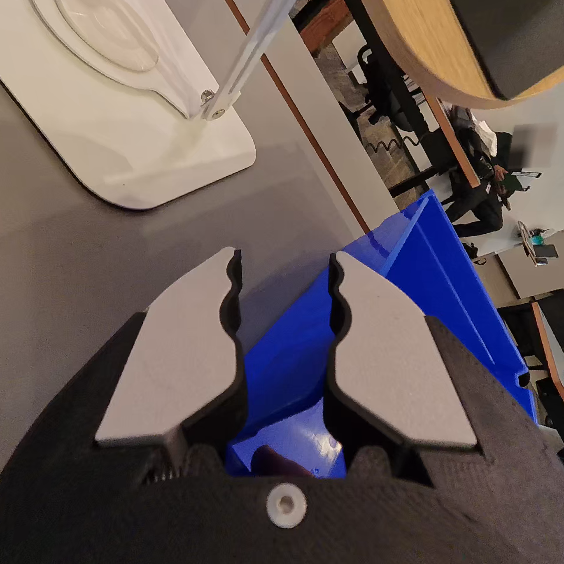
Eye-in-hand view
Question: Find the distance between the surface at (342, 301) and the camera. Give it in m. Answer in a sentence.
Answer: The surface at (342, 301) has a depth from the camera of 0.10m.

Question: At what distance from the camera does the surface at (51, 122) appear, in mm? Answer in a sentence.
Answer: The depth of the surface at (51, 122) is 167mm.

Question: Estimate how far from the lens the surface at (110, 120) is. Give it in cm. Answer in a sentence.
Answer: Measured from the camera, the surface at (110, 120) is 19cm away.

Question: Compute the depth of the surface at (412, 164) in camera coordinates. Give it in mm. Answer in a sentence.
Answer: The distance between the lens and the surface at (412, 164) is 4235mm.

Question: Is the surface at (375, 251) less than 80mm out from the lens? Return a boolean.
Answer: False

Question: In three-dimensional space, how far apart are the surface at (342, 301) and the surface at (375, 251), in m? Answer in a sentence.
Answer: Measured in 3D, the distance from the surface at (342, 301) to the surface at (375, 251) is 0.12m.

